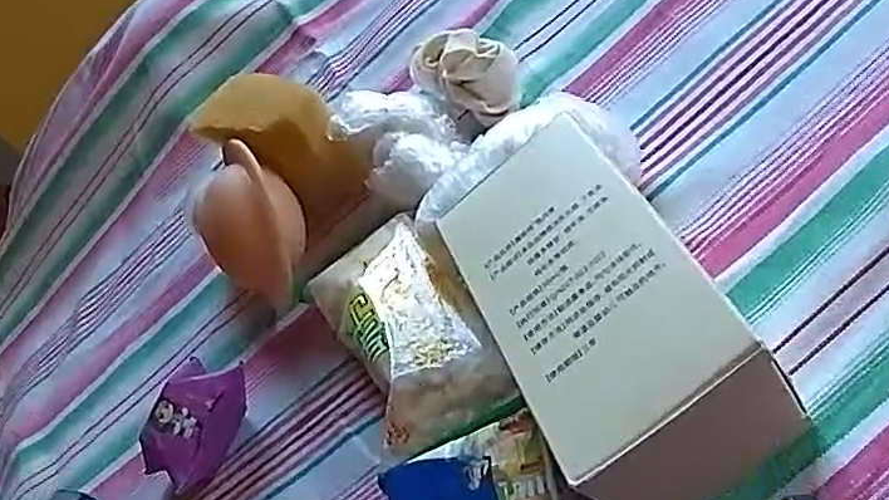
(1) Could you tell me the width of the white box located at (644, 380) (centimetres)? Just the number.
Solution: 4.9
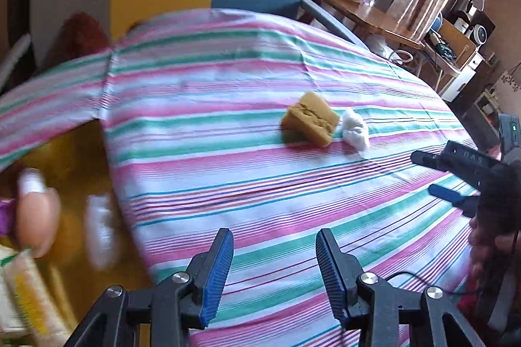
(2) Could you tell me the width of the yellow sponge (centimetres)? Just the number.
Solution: 6.8
